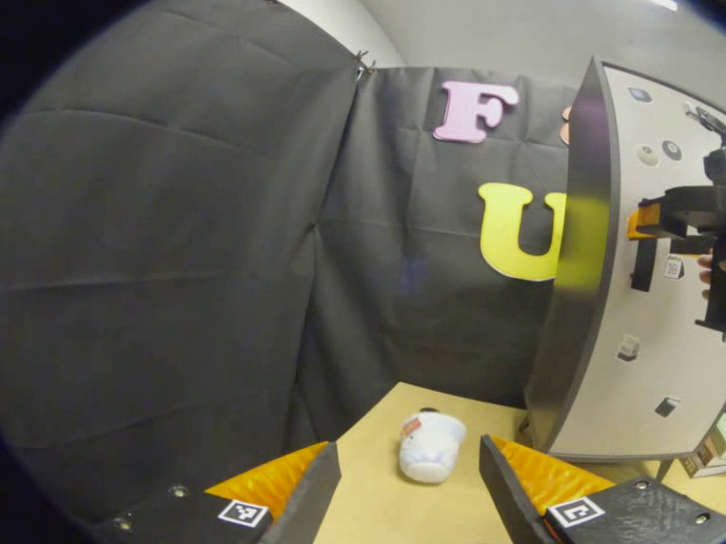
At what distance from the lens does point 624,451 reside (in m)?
0.29

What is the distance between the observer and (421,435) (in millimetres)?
489

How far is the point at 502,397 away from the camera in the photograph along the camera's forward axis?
82.0cm

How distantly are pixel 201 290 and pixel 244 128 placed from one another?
492 mm

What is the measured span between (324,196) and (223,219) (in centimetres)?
39.8

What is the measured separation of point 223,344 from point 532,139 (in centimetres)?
118.4

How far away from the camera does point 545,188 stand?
788 mm

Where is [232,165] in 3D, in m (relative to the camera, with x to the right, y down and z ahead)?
(-0.351, -0.317, 0.707)

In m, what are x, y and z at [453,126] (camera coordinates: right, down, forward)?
(0.289, -0.584, 0.910)

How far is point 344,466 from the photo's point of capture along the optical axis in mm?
493

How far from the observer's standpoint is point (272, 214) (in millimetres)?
850

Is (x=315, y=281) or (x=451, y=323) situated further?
(x=315, y=281)

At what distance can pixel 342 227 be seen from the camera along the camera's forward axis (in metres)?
0.99

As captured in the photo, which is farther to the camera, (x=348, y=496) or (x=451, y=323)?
(x=451, y=323)

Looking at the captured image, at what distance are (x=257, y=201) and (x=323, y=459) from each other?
0.80 meters

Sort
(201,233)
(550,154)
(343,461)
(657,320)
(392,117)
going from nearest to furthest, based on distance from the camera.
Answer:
(657,320) < (343,461) < (201,233) < (550,154) < (392,117)

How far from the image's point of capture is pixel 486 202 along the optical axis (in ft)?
2.80
